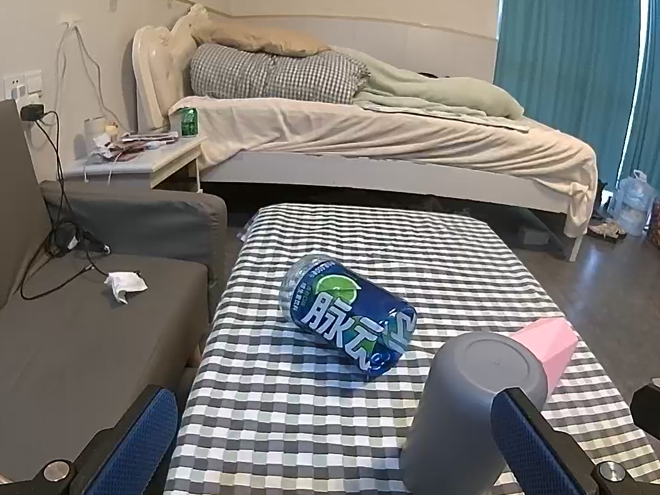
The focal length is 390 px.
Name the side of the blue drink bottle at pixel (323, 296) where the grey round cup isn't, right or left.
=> left
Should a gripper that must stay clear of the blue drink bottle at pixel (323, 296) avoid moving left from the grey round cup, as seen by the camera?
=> yes
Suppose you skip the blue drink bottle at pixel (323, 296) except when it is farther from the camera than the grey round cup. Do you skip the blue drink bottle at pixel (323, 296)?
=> no
